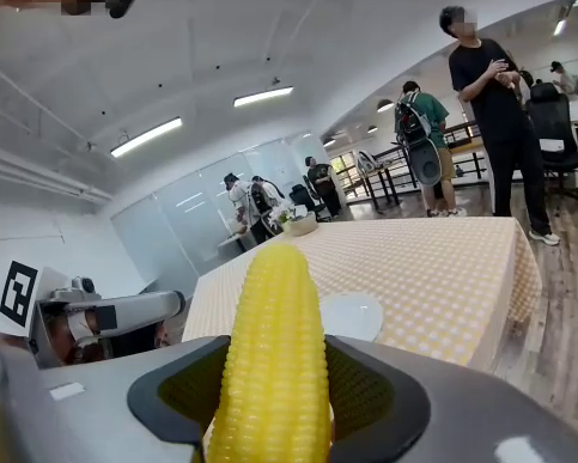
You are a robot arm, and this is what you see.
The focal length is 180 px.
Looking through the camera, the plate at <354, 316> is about 27 cm away.
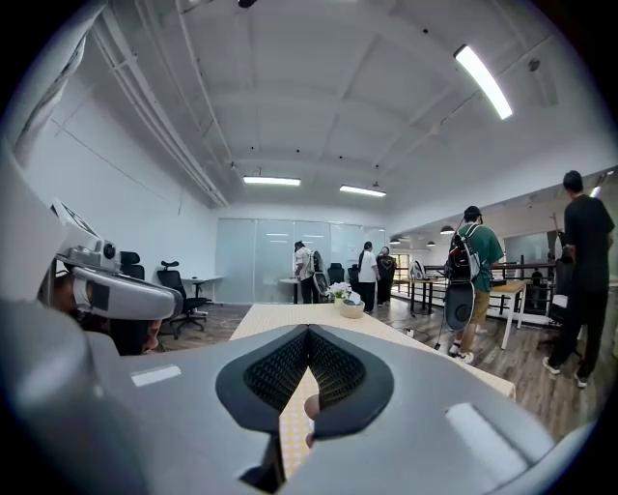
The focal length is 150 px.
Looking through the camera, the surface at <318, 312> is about 98 cm away.
